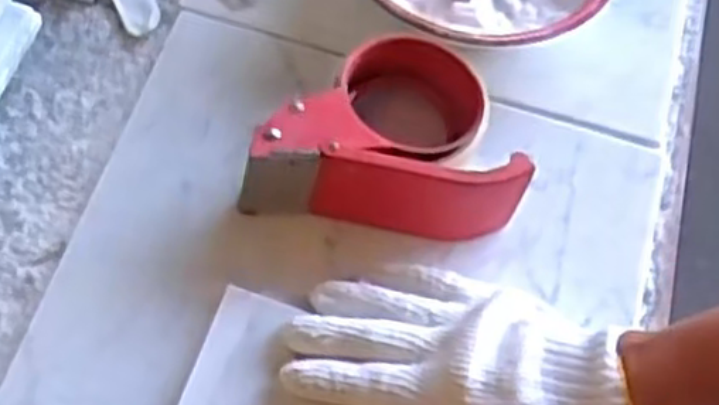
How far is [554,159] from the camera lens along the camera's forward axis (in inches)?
23.02

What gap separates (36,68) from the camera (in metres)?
0.59

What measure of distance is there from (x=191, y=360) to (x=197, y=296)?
3.5cm

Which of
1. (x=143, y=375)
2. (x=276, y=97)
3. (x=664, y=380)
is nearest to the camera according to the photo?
(x=664, y=380)

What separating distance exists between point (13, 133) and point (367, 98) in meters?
0.21

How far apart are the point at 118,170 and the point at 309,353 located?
16.2 centimetres

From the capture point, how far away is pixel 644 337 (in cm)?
47.3

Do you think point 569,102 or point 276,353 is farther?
point 569,102

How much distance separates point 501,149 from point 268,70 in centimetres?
14.7

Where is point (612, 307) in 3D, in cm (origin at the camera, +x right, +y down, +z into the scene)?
(13.7, 5.8, 55.5)

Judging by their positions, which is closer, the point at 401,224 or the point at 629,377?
the point at 629,377

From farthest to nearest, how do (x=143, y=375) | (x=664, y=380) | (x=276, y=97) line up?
1. (x=276, y=97)
2. (x=143, y=375)
3. (x=664, y=380)

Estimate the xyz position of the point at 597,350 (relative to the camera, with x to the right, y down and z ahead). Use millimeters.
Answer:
(113, 71, 485)

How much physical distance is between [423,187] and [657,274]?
0.510ft

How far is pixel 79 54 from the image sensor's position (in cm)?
60.0

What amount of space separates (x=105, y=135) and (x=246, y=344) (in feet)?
0.54

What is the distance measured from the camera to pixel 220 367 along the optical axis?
1.625 feet

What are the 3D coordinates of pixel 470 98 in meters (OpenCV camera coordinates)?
(0.062, -0.058, 0.565)

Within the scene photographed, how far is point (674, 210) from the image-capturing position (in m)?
0.60

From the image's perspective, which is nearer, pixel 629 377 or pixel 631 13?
pixel 629 377

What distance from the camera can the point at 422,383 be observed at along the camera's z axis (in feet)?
1.57

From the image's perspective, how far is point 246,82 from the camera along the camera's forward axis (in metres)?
0.60

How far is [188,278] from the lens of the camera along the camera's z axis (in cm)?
52.5
